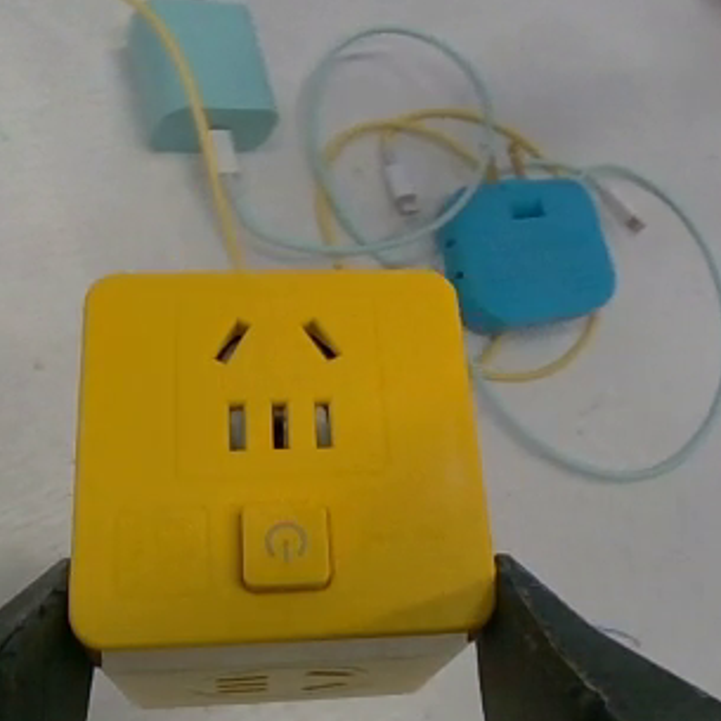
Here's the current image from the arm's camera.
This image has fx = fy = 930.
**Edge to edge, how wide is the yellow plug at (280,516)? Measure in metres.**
0.057 m

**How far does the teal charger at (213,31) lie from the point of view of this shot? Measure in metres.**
0.304 m

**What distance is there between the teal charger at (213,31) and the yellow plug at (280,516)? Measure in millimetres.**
229 mm

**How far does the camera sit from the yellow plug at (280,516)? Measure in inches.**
5.0 in

